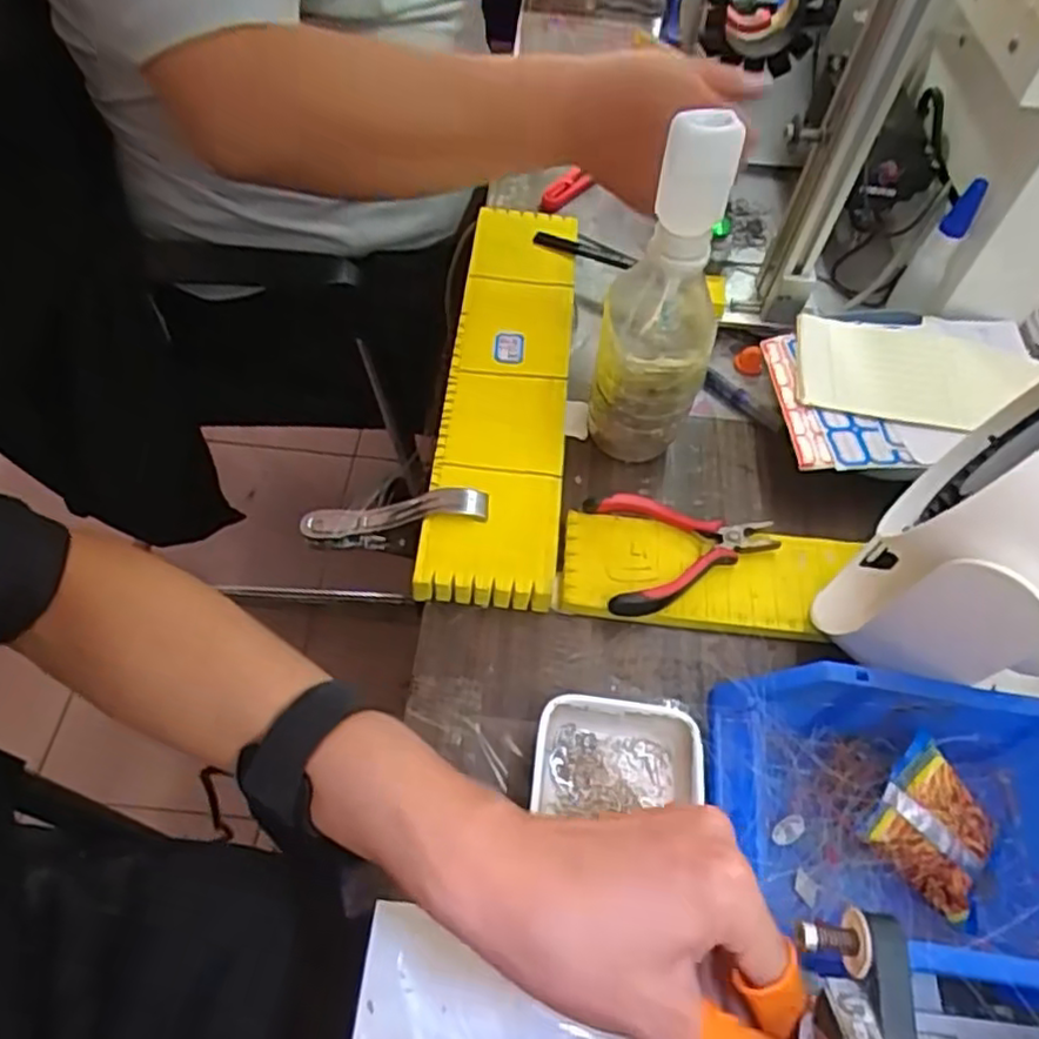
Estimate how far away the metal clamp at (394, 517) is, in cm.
47.1
